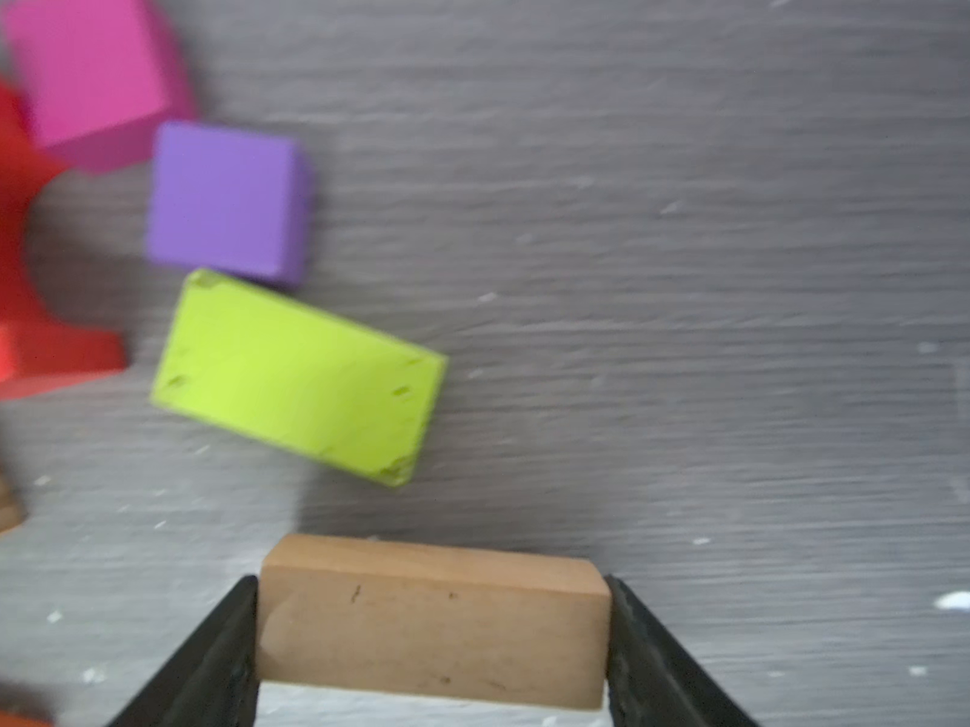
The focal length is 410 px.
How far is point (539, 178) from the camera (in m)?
0.11
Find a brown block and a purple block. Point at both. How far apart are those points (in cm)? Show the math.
Brown block: pixel (385, 617), depth ~ 8.4 cm
Purple block: pixel (232, 180), depth ~ 9.0 cm
Gap across the image ~ 9.4 cm
Depth gap = 9.0 - 8.4 = 0.6 cm
Straight-line distance = sqrt(gap across the image**2 + depth gap**2) = sqrt(9.4**2 + 0.6**2) = 9.4 cm
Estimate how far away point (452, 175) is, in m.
0.11
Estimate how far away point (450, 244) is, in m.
0.11
